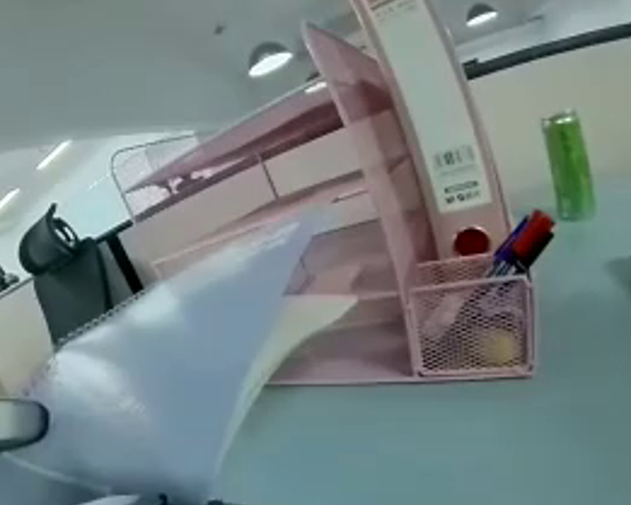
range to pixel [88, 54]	283.4 cm
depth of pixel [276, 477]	22.9 cm
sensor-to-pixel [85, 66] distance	285.2 cm
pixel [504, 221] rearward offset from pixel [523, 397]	5.6 cm
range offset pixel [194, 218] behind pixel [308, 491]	71.7 cm
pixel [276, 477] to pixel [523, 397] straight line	18.2 cm
